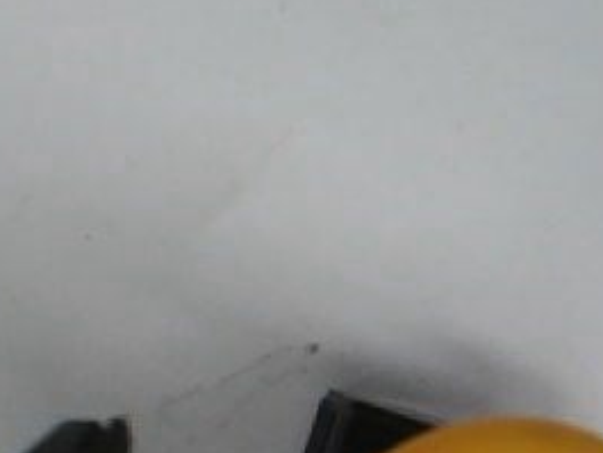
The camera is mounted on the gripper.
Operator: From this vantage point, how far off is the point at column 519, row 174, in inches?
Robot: It's 6.9 in away.
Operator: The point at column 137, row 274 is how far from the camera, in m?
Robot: Roughly 0.168 m from the viewpoint.
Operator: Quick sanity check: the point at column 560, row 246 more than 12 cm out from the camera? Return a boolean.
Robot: true
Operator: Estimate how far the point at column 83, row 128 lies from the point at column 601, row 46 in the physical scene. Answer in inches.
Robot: 3.3 in or so.
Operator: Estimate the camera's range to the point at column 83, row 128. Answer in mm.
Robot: Around 170 mm.
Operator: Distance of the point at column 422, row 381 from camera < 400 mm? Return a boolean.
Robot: true
